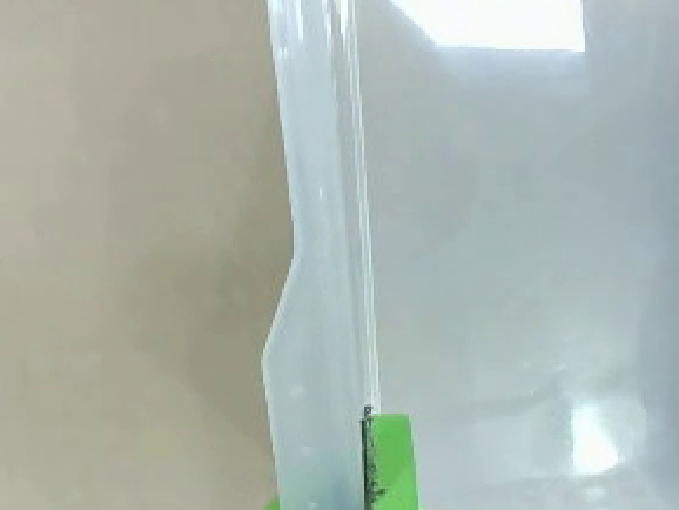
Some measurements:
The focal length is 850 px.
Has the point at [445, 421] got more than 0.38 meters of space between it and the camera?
No.

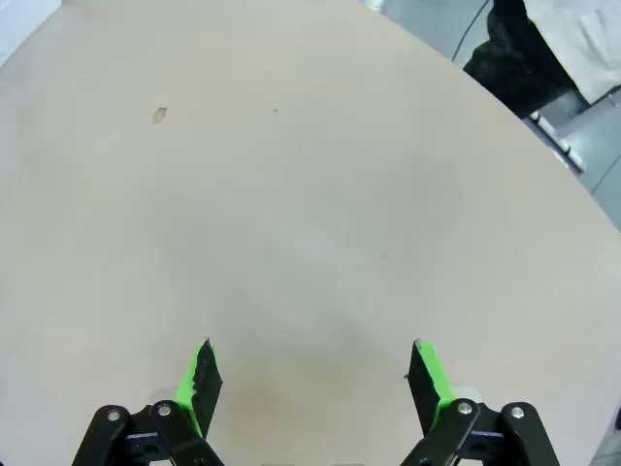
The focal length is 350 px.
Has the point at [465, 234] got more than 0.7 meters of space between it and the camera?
No.

